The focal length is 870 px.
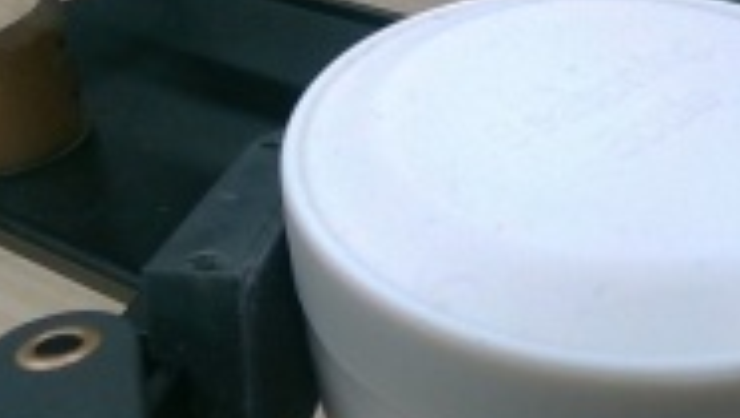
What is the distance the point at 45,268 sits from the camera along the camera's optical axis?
13.19 inches

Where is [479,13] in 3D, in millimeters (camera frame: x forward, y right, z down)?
(93, 12, -21)

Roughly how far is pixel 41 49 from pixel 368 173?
0.305 meters

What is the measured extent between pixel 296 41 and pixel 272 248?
1.221 ft

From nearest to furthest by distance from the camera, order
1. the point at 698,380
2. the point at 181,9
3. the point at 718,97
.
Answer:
the point at 698,380
the point at 718,97
the point at 181,9

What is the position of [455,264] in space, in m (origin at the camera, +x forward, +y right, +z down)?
(0.065, 0.007, 0.004)

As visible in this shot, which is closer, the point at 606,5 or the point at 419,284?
the point at 419,284

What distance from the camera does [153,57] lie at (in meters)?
0.435

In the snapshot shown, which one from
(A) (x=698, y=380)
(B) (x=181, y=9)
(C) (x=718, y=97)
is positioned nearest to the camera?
(A) (x=698, y=380)

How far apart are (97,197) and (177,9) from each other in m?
0.164

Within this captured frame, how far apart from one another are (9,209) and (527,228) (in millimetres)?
316

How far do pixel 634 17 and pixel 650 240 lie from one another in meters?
0.035

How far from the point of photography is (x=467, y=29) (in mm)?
91

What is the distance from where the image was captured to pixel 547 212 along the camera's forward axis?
0.224 feet

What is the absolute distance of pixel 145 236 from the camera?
32.9 centimetres

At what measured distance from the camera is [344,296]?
0.067m

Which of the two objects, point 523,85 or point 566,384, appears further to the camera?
point 523,85

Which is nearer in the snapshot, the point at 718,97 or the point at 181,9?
the point at 718,97

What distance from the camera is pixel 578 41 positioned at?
8.7cm

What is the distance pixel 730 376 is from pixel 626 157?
0.023m

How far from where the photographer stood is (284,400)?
3.23 inches

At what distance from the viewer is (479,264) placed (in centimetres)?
6.5

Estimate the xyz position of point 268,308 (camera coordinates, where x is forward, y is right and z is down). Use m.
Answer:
(0.076, -0.008, 0.008)
